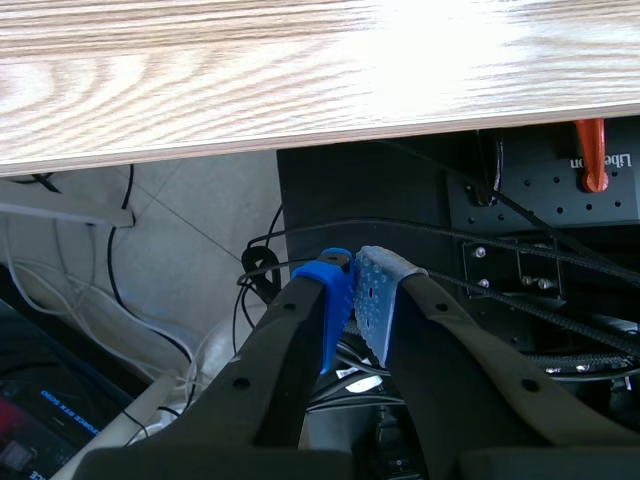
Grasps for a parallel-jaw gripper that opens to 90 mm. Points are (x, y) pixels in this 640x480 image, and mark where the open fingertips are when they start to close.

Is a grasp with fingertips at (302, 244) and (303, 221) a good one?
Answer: No

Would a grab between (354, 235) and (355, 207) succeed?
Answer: Yes

